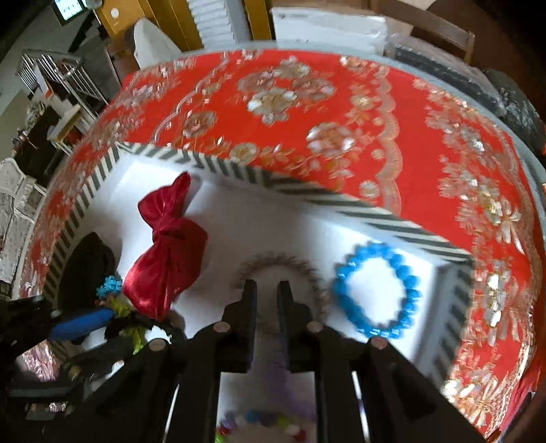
### Which of pixel (x=199, y=204) and pixel (x=189, y=242) is at the greater distance from the camera?
pixel (x=199, y=204)

### quick q: pixel (x=388, y=165) farther from cam than pixel (x=389, y=249)? (Y/N)
Y

### Give me the direct distance from pixel (x=279, y=199) to pixel (x=108, y=325). Use centimetres. A rough figure will do. Number only.
16

